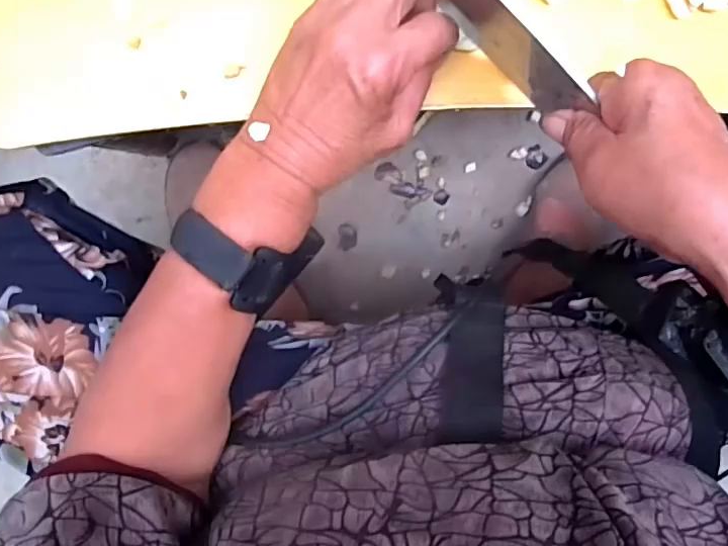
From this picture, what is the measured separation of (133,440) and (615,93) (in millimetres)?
269

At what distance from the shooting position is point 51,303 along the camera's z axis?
30.6cm

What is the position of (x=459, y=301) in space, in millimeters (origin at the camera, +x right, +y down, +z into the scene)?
(57, 17, 369)

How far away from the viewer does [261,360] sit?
1.263ft

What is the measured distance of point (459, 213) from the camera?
0.67 meters

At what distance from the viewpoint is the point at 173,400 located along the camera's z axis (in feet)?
0.94

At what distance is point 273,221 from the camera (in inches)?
11.87

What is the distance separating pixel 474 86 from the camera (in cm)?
34.9

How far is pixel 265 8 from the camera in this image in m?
0.33

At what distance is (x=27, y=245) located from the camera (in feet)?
1.02

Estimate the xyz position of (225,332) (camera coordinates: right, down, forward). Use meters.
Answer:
(-0.069, 0.029, 0.304)

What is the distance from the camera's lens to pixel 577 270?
45.3 centimetres

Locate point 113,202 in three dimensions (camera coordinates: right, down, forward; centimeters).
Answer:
(-27.3, -7.6, 63.4)
